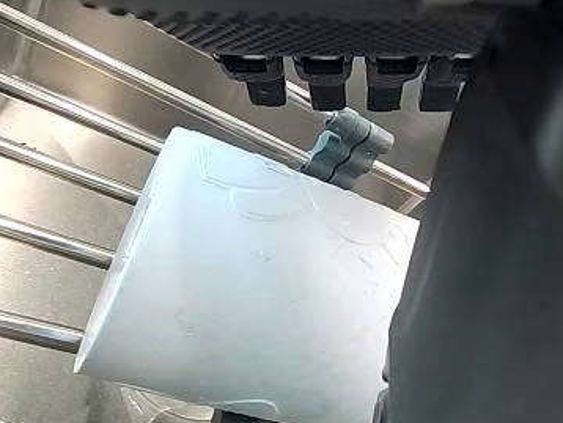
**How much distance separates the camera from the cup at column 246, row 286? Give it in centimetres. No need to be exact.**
14 centimetres.

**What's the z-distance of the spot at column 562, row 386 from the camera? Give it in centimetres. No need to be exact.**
5 centimetres.

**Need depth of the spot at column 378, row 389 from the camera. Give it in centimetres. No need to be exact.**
14 centimetres.

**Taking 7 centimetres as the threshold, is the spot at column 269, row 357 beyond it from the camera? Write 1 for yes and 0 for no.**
1

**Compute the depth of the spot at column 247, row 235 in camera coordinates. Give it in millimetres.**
146 millimetres.

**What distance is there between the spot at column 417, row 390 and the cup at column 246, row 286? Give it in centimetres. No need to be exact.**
8 centimetres.

